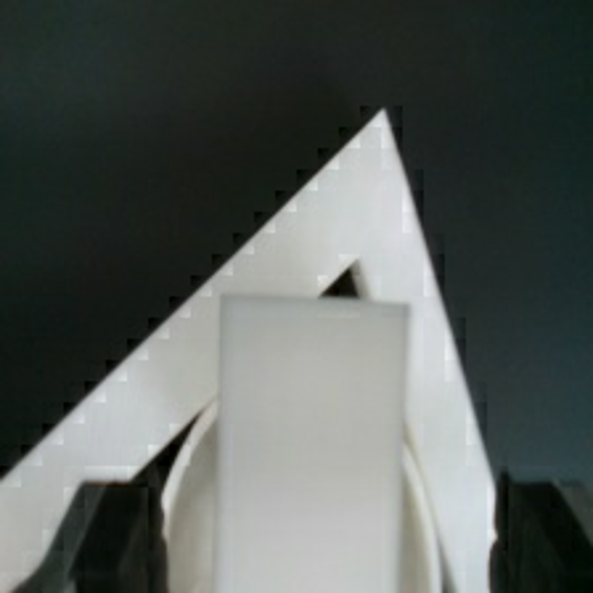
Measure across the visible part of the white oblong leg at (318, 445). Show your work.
True size ~ 4.5 cm
Endpoints: (217, 444), (402, 447)
Apparent size = sqrt((402 - 217)**2 + (447 - 444)**2) = 185 px
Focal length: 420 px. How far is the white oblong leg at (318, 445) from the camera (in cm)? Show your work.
Distance from the camera = focal length * true size / apparent size = 420 * 4.5 / 185 = 10.2 cm
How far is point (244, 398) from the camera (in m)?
0.10
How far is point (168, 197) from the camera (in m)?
0.16
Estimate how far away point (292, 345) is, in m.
0.10
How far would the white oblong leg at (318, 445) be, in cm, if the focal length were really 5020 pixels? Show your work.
Distance from the camera = focal length * true size / apparent size = 5020 * 4.5 / 185 = 122.1 cm
